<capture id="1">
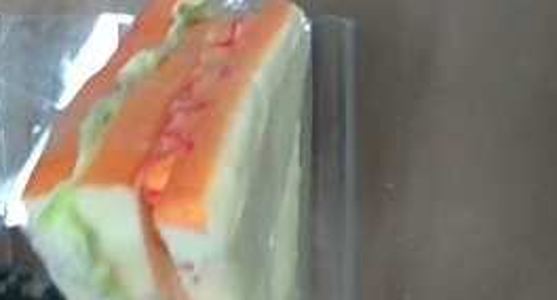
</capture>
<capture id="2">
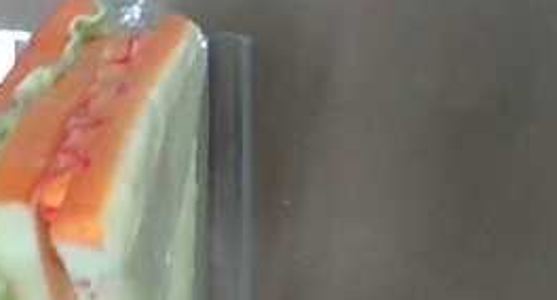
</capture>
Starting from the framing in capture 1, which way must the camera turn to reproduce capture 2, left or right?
Right
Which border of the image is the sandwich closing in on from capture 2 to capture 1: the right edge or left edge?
Right edge
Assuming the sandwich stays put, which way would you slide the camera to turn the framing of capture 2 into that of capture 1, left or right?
Left
